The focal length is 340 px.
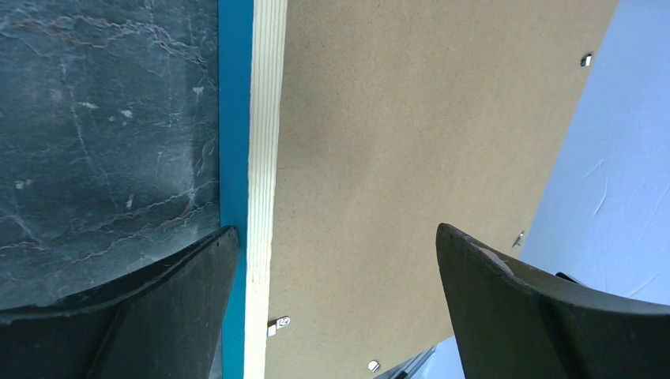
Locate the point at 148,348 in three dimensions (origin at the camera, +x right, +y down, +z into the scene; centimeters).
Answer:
(-4.5, 3.7, 7.9)

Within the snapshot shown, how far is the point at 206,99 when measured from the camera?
13.1 cm

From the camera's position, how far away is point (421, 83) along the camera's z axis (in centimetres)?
20.0

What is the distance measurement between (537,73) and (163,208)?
0.307 metres

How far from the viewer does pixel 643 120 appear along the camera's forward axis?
1.864ft

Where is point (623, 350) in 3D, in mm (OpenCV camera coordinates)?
(45, 25, 53)

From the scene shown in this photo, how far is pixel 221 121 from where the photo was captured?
13.6cm

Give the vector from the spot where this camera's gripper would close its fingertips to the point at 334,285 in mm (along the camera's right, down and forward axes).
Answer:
(-2, 44, 77)

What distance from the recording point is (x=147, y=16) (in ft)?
0.345

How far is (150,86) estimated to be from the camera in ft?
0.372

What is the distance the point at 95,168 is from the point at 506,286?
0.128m

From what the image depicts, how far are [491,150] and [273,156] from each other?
8.66 inches

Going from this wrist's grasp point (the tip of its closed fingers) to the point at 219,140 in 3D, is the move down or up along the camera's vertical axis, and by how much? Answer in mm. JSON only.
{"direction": "up", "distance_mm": 40}

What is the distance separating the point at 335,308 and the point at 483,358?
0.148 m

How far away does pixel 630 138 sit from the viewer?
57.8cm

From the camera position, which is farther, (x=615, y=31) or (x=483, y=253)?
(x=615, y=31)

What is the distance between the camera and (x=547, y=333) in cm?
7.0

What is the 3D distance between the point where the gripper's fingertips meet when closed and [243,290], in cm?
5.3

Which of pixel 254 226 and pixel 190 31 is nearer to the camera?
pixel 190 31

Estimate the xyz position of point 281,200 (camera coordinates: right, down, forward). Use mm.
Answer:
(-29, 5, 169)

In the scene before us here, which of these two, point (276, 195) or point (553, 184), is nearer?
point (276, 195)

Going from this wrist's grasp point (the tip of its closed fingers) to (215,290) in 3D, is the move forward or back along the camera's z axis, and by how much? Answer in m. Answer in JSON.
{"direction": "back", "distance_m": 0.028}

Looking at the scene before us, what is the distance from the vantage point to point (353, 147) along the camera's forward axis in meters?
0.186

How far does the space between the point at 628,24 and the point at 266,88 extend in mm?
723

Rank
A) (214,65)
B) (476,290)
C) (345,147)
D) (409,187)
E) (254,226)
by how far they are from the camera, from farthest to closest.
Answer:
(409,187)
(345,147)
(254,226)
(214,65)
(476,290)

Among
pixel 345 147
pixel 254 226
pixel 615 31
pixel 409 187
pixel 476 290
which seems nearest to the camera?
pixel 476 290

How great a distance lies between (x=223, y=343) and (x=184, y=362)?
97 mm
